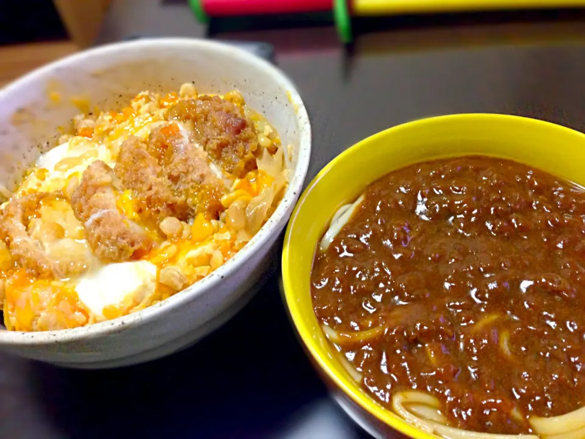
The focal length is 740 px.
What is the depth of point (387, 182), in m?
0.395
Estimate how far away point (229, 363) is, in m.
0.374
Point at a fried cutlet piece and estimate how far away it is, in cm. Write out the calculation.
Pixel: (105, 216)
Edges: (85, 171), (126, 259)
Apparent size = √((126 - 85)² + (259 - 171)²) = 97 px
Real size ≈ 5.0 cm
Distance = focal length · real size / apparent size = 740 · 5.0 / 97 = 38.1 cm
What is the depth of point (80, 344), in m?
0.325
